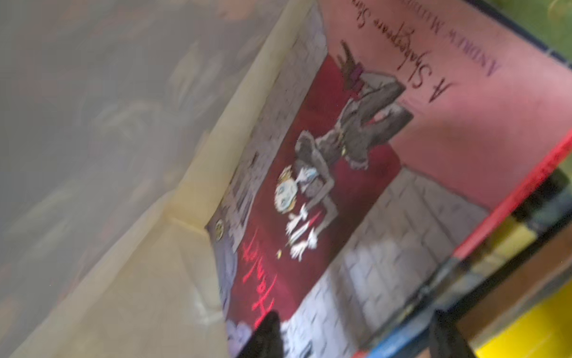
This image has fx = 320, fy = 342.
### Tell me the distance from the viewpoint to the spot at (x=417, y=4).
It's 0.095 meters away.

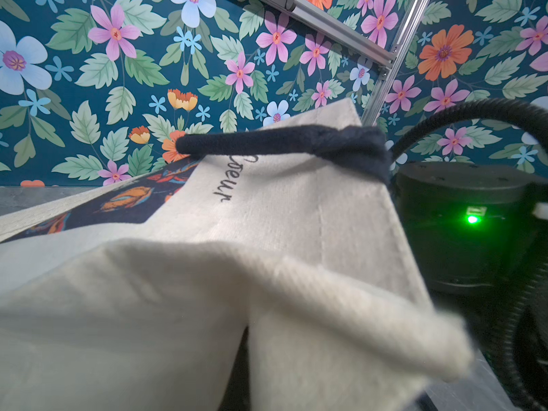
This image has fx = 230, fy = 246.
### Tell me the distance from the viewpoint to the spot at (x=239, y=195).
It's 0.108 meters away.

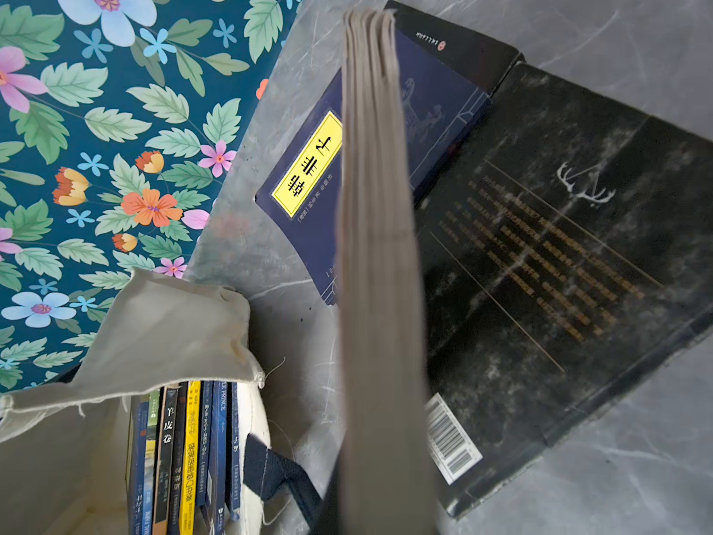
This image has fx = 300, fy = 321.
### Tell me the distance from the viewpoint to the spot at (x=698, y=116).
It's 0.131 meters away.

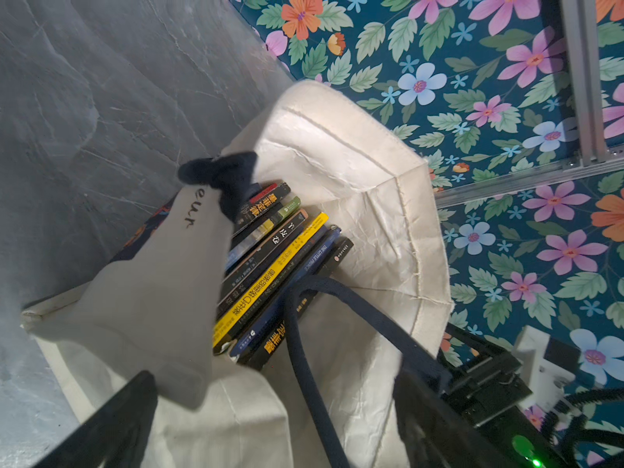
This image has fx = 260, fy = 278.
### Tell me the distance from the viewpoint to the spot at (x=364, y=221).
It's 0.320 meters away.

